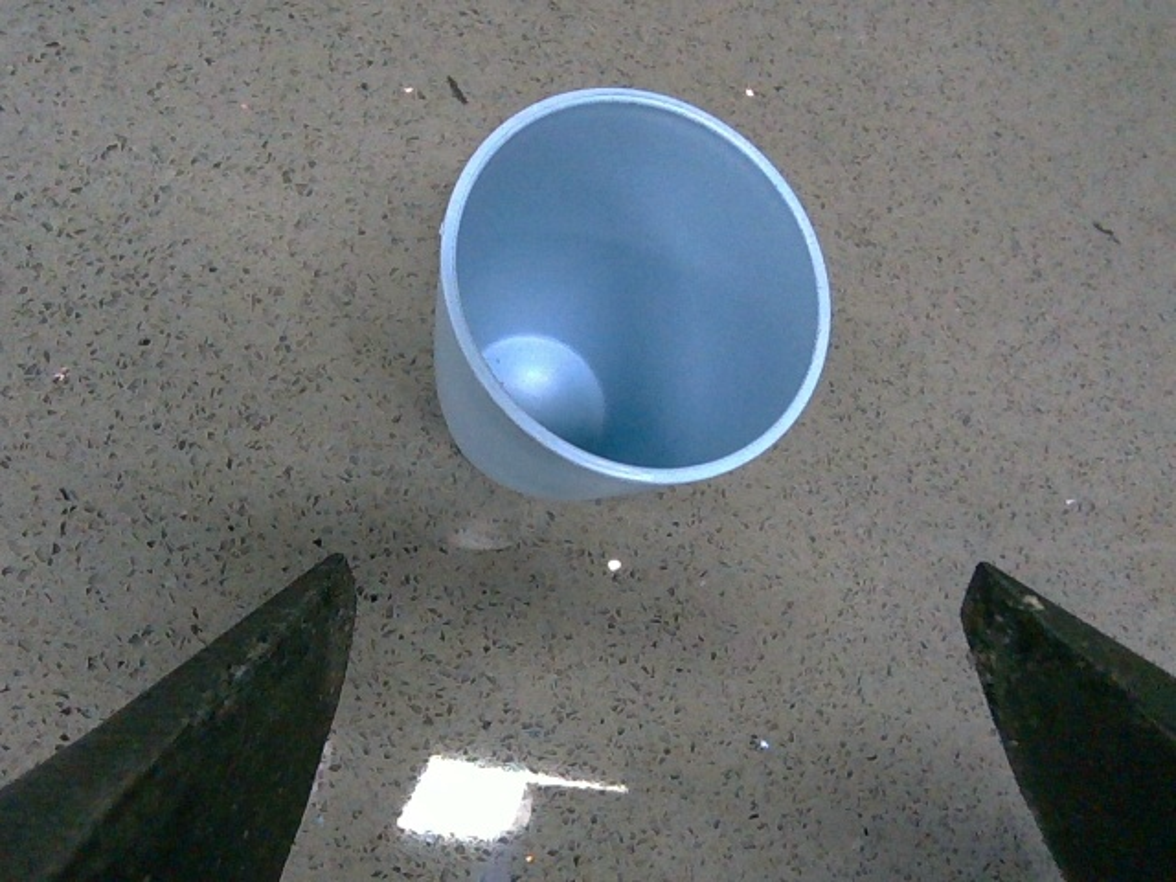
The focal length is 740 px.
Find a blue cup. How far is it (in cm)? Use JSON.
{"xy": [634, 307], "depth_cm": 20.8}
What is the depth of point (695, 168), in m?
0.157
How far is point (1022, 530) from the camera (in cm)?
28.0
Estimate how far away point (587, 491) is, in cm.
15.0
